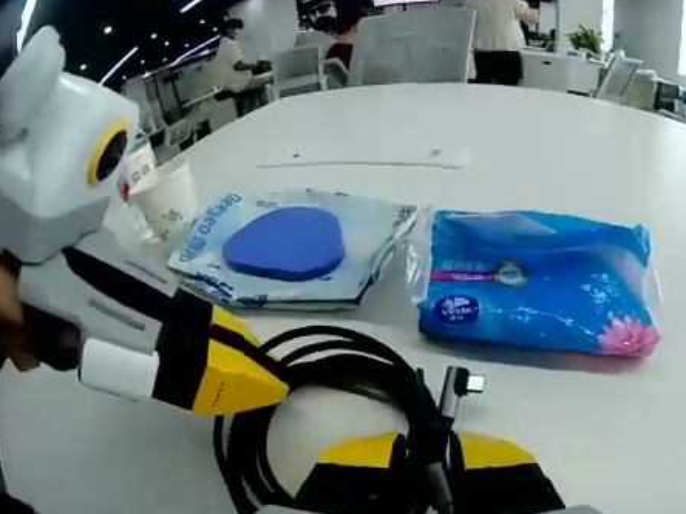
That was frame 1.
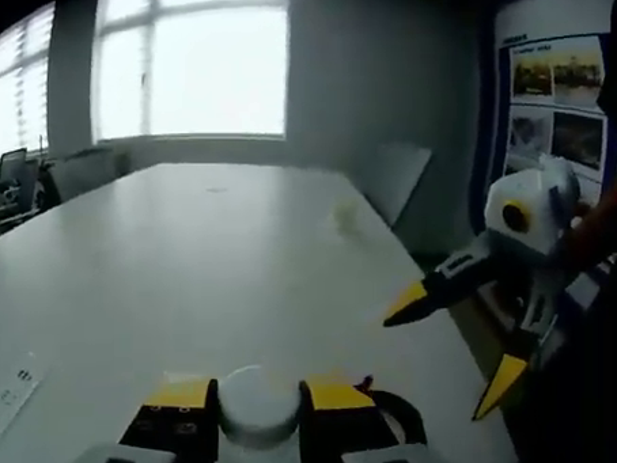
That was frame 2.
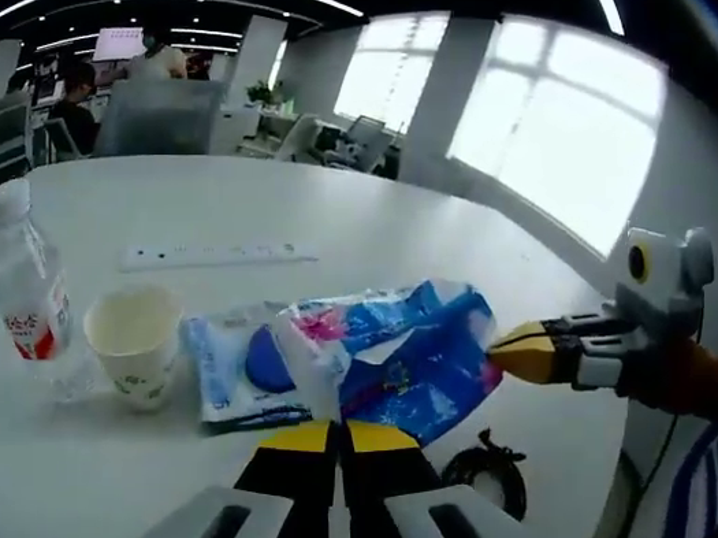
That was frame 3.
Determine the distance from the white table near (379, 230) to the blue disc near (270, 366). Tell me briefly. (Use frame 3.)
That's roughly 36.6 cm.
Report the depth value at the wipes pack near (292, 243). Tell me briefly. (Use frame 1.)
25.5 cm from the camera.
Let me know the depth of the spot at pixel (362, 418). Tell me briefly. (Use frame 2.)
It's 7.4 cm away.
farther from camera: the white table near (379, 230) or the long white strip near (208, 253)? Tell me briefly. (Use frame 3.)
My answer is the white table.
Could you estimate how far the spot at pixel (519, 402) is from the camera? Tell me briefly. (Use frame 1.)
It's about 13.0 cm away.
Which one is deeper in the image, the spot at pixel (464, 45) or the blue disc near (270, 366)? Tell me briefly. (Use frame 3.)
The spot at pixel (464, 45) sits farther back.
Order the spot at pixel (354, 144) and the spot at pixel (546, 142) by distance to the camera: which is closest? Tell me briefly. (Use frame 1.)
The spot at pixel (546, 142) is closer to the camera.
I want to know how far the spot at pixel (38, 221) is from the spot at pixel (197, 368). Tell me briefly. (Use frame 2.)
About 87.5 cm, straight-line.
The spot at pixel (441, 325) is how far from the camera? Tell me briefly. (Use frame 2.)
Maybe 39.3 cm.
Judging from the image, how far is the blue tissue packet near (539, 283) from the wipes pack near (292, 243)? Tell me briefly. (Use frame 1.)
Around 17.9 cm, point to point.
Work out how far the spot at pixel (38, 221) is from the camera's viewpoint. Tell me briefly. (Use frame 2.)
About 65.3 cm from the camera.
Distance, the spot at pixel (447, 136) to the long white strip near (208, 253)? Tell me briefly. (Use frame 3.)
~265.6 cm
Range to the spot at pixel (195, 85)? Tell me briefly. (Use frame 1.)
439.3 cm, roughly.
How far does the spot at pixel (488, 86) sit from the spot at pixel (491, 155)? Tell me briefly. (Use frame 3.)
About 70.3 cm apart.
